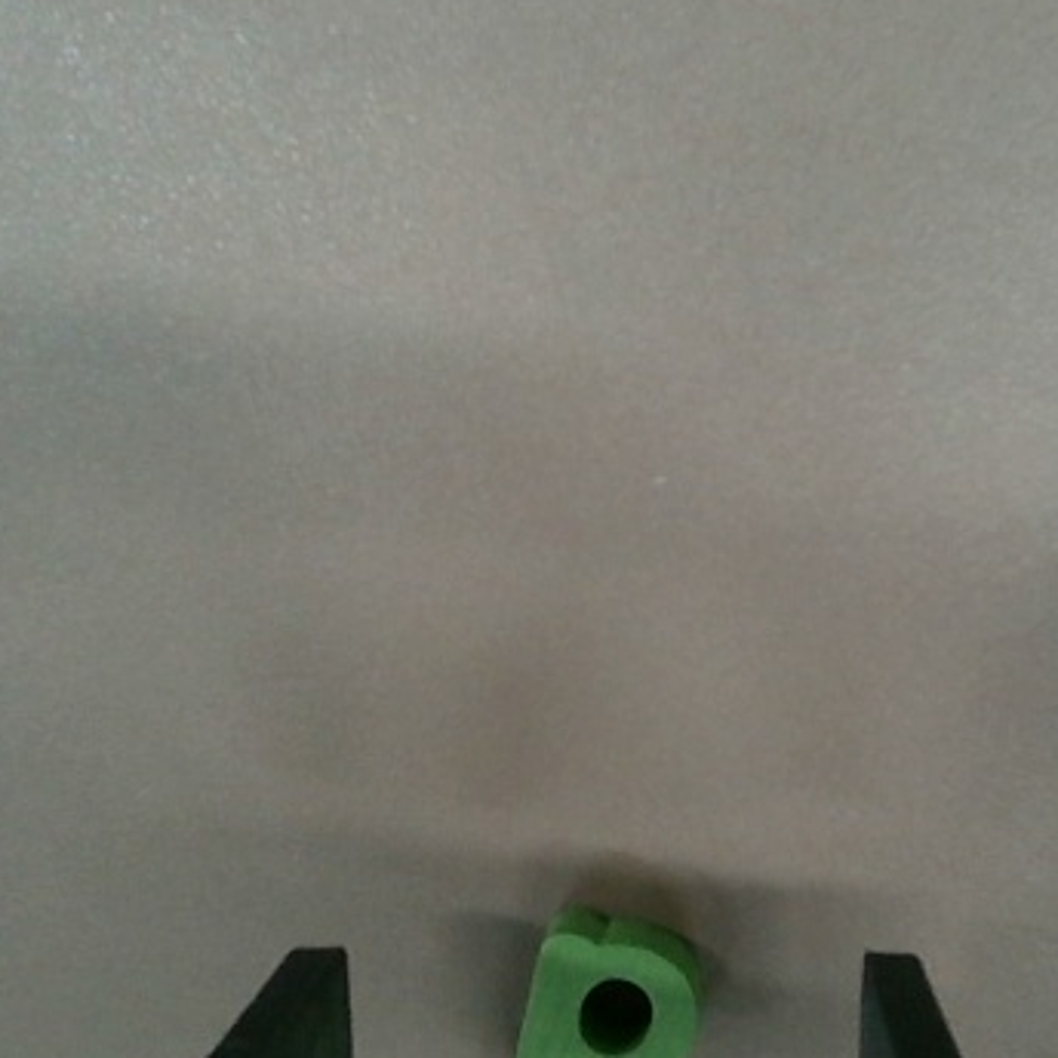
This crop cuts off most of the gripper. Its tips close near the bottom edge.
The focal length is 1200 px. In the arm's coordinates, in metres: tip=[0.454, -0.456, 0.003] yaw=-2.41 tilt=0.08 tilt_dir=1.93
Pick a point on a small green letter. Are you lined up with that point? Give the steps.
Small green letter: pixel (616, 982)
Going straight down, the gripper lands at: (605, 1028)
Gap right in the picture ≈ 0.001 m
Gap up in the picture ≈ 0.004 m
Picture right, in the arm's axes = (cos(yaw), sin(yaw)) = (cos(-2.41), sin(-2.41)) = (-0.744, -0.668)
Picture up, in the arm's axes = (-sin(yaw), cos(yaw)) = (0.668, -0.744)
Move = gap right × picture right + gap up × picture up = 0.001 × (-0.744, -0.668) + 0.004 × (0.668, -0.744) = (0.002, -0.004) m
Target = tip + move = (0.454, -0.456) + (0.002, -0.004) = (0.456, -0.460) m
Length of the move = √(0.002² + (-0.004)²) = 0.004 m
Lined up (within 0.02 m)? 0.004 < 0.02, so yes
